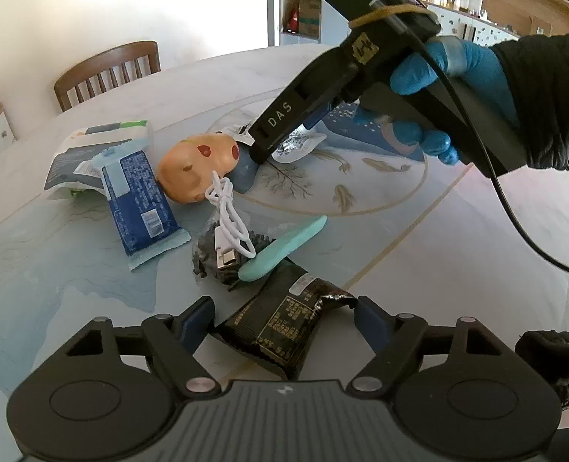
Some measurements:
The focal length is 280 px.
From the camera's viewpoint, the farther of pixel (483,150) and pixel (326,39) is pixel (326,39).
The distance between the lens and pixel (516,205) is 0.230 metres.
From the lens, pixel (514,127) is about 0.132 metres away.
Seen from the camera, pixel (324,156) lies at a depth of 0.265 metres.
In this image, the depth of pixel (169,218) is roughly 0.192 metres.
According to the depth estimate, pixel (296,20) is 2.272 metres from the camera.
